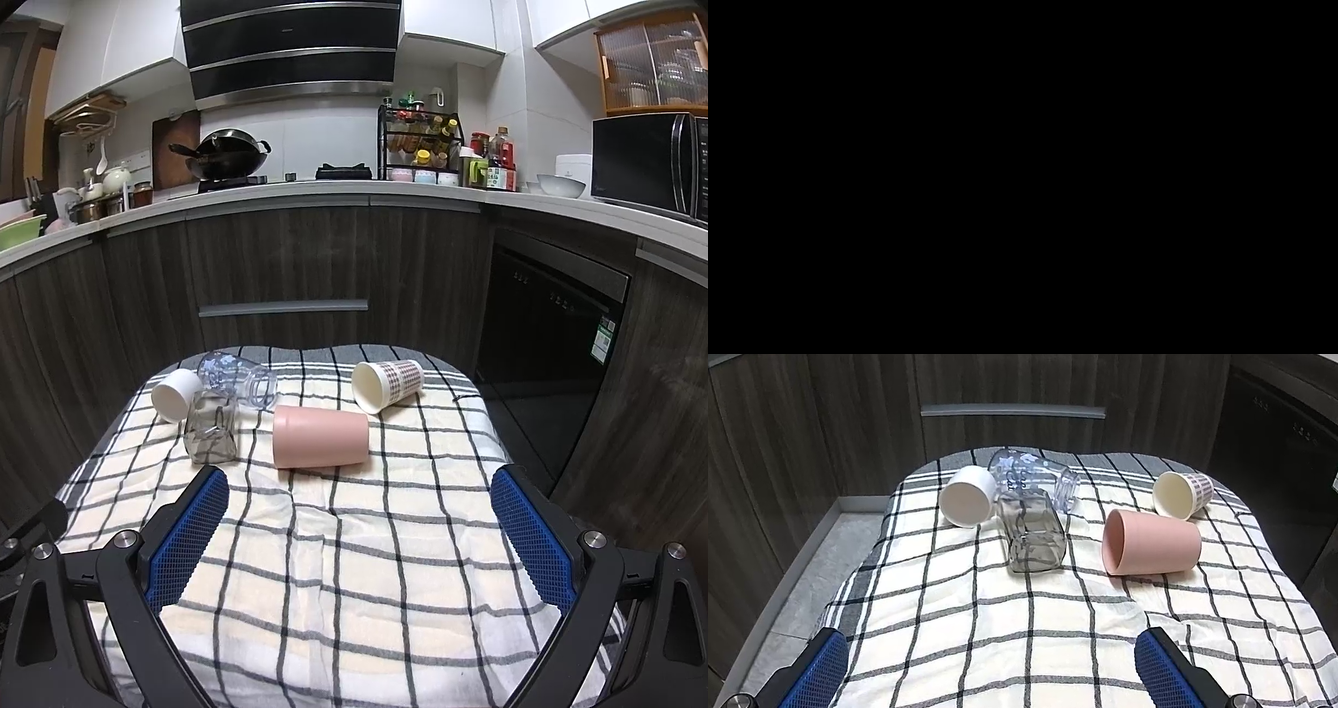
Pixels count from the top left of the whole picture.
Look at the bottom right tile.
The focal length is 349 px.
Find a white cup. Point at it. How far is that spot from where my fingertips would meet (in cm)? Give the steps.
Where the fingertips would meet: pixel (990, 622), depth ≈ 13.1 cm
White cup: pixel (967, 503), depth ≈ 44.8 cm
Ahead = object depth − fingertip depth = 44.8 − 13.1 = 31.7 cm
Right of the fingertips ≈ -3.0 cm
Down from the fingertips ≈ -7.1 cm
Straight-line distance = √(ahead² + right² + down²) = √(31.7² + (-3.0)² + (-7.1)²) = 32.6 cm
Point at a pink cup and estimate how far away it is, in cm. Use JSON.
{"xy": [1152, 542], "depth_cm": 35.2}
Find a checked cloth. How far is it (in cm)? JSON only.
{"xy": [1029, 691], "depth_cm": 27.8}
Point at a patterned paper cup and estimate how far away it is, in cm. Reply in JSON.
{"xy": [1183, 494], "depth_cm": 44.2}
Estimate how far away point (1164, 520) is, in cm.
36.6
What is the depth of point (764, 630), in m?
0.841
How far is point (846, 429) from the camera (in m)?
1.143
